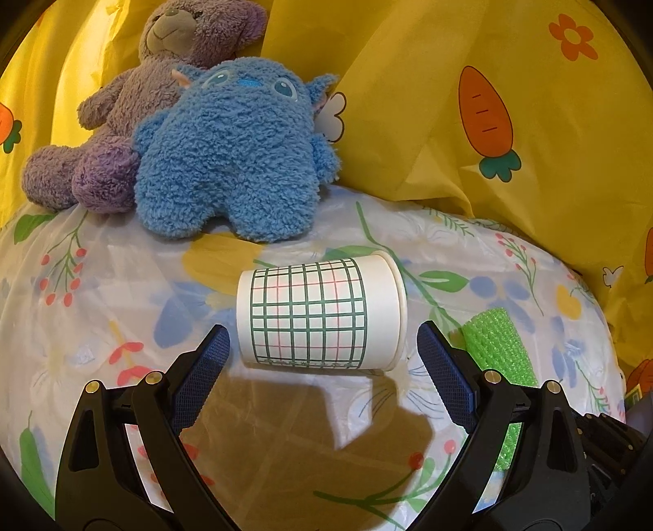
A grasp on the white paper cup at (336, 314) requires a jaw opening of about 5.3 cm.
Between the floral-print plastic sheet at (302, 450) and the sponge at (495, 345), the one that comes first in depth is the floral-print plastic sheet.
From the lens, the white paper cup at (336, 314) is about 10.8 cm away.
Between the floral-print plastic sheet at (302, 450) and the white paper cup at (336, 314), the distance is 7.9 cm.
